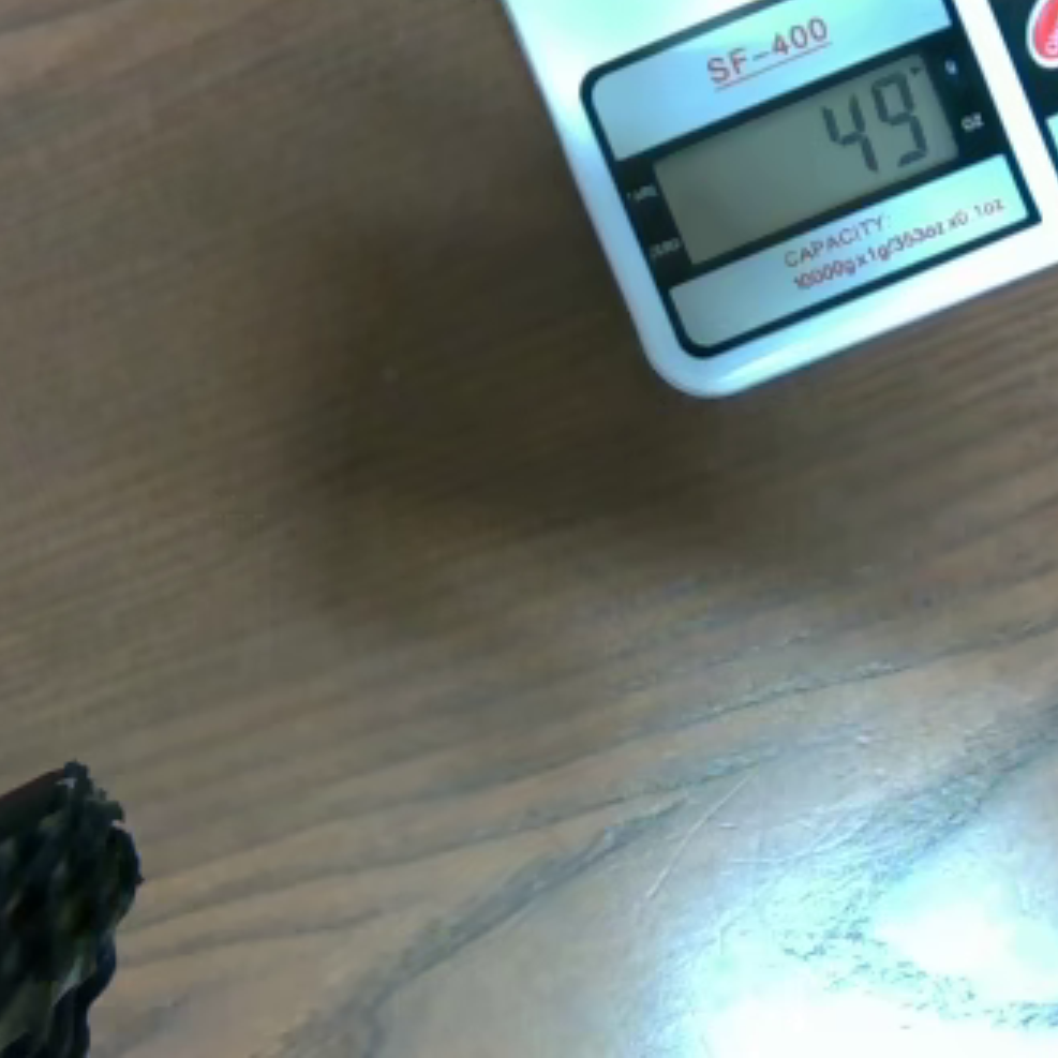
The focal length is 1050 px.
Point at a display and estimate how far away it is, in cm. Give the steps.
Position in the image: (844, 143)
Edges: (674, 213), (941, 103)
Size in the image = sqrt((941 - 674)^2 + (213 - 103)^2) = 289 px
Physical size: about 5.1 cm
Depth = focal length * physical size / size in the image = 1050 * 5.1 / 289 = 18.5 cm
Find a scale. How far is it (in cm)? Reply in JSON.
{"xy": [895, 94], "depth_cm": 18.4}
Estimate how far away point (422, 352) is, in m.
0.204
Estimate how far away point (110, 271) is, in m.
0.209
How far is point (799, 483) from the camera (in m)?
0.197
